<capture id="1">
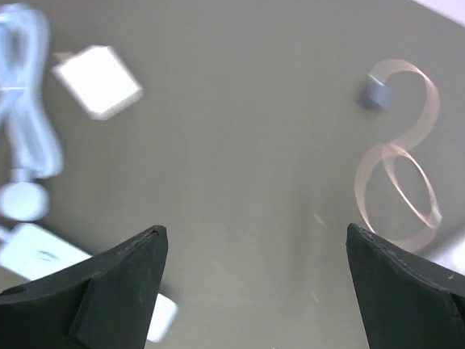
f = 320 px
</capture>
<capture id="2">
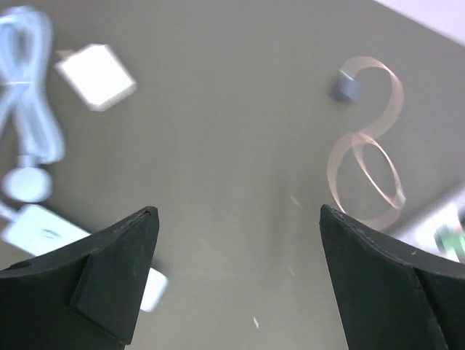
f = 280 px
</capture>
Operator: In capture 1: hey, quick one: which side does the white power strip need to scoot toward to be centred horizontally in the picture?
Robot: Right.
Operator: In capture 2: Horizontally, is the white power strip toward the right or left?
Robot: Left.
